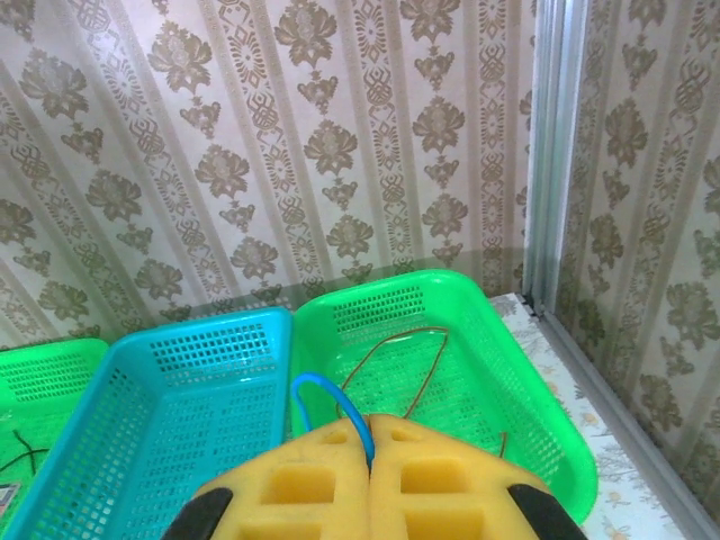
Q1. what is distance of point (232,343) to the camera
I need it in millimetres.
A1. Depth: 629 millimetres.

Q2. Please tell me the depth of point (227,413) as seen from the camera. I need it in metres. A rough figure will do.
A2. 0.61 metres, roughly.

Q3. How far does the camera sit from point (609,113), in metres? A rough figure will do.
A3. Depth: 0.48 metres.

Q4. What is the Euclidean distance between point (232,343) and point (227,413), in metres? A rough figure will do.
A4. Approximately 0.10 metres.

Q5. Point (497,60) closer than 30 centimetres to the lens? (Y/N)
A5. N

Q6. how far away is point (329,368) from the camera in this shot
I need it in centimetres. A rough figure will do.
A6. Roughly 64 centimetres.

